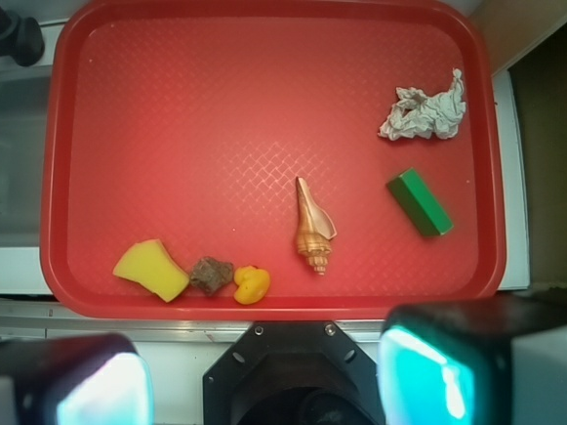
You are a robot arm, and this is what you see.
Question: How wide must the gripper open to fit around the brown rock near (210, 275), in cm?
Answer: I'd estimate 3.0 centimeters.

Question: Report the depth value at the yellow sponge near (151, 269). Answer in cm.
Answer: It's 26.2 centimeters away.

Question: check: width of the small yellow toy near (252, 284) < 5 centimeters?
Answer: yes

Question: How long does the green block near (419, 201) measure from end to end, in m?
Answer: I'd put the green block near (419, 201) at 0.059 meters.

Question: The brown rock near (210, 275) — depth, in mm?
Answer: It's about 268 millimeters away.

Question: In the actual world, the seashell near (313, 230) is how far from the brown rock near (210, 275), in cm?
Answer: Just about 9.3 centimeters.

